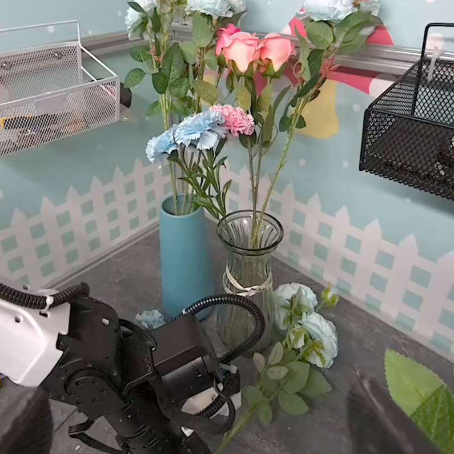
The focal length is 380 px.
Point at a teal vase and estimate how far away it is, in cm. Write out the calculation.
Pixel: (183, 229)
Endpoints: (159, 258), (210, 255)
Apparent size = √((210 − 159)² + (258 − 255)²) = 51 px
Real size ≈ 8.7 cm
Depth = focal length × real size ÷ apparent size = 380 × 8.7 ÷ 51 = 64.8 cm
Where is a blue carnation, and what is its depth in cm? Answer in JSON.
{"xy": [160, 146], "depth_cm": 55.2}
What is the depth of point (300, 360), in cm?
61.4
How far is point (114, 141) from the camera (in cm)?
88.5
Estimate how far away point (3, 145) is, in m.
0.568
